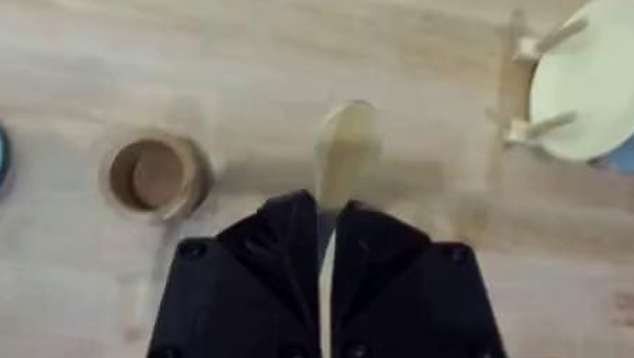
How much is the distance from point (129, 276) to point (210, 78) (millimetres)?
153
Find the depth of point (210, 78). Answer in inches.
15.2
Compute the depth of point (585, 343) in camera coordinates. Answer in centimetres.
40.9
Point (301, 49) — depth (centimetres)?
39.7
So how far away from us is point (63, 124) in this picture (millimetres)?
367
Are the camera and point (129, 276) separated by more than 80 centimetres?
no
